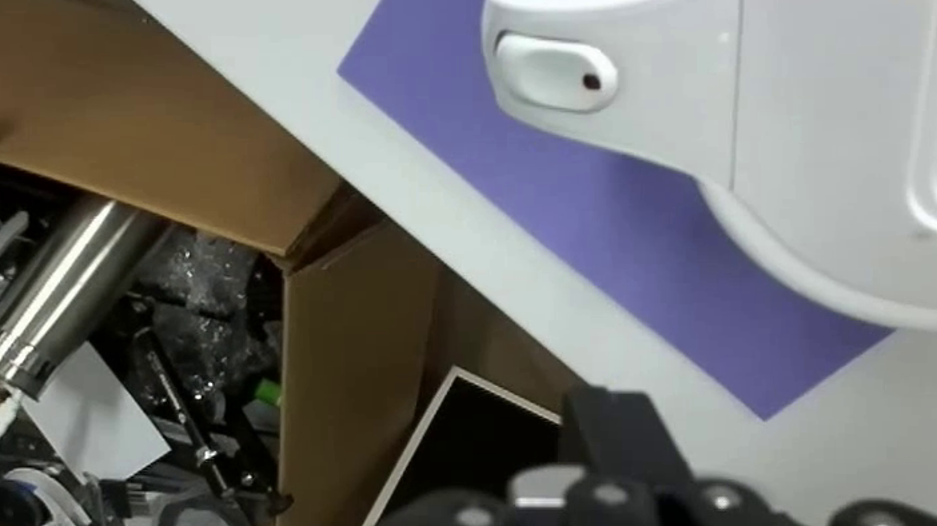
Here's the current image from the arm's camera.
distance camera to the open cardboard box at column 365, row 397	42.9 inches
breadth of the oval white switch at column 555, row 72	0.6 inches
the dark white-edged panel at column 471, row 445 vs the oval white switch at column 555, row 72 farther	The dark white-edged panel
